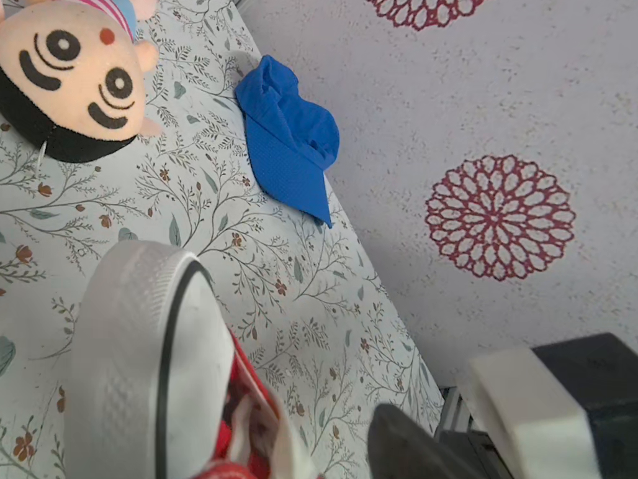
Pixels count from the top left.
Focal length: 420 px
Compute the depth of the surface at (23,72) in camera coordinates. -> About 8.8 inches from the camera.
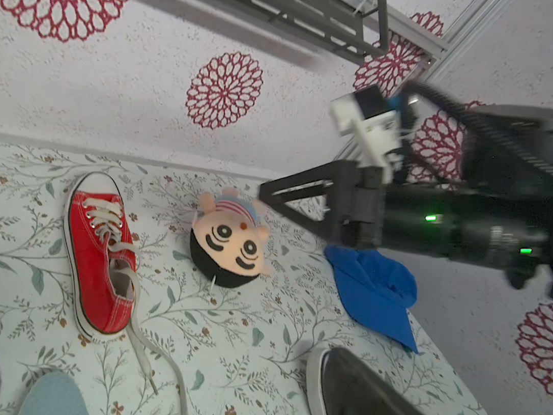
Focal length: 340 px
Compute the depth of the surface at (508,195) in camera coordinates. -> About 12.6 inches from the camera.
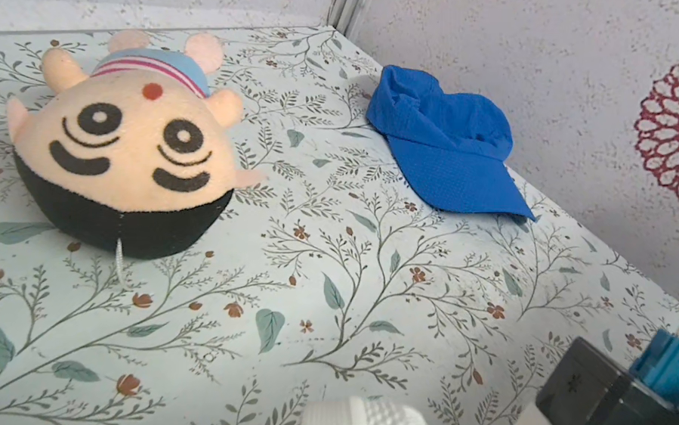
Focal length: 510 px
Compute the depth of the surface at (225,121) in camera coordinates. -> About 15.0 inches from the camera.
